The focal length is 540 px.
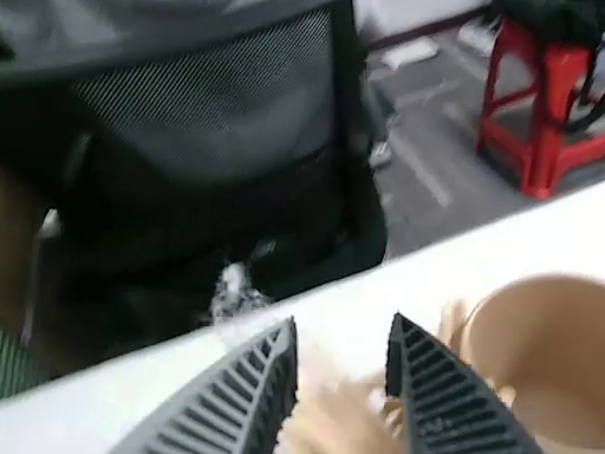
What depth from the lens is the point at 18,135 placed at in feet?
1.895

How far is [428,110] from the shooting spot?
173.5 cm

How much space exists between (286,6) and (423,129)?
124.3cm

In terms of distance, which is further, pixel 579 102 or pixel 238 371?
pixel 579 102

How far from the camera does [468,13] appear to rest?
2251 mm

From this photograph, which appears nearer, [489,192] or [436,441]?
[436,441]

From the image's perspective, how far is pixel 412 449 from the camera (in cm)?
8.6

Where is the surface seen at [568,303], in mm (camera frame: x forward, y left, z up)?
(209, -104, -30)

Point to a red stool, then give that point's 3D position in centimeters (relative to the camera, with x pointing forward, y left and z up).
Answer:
(552,101), at (129.3, -60.5, 30.5)

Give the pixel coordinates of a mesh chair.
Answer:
(220, 124)

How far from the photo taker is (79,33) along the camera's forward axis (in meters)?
0.534

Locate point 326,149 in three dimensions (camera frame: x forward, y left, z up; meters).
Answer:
(0.685, -0.031, 0.099)

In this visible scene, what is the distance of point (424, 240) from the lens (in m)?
1.388

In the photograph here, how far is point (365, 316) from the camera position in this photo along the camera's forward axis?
400 mm

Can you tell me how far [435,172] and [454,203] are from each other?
0.135 metres

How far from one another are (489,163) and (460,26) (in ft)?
2.773

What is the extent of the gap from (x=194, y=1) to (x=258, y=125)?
0.150 meters

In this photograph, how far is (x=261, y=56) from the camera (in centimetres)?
54.4

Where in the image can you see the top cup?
(580, 374)
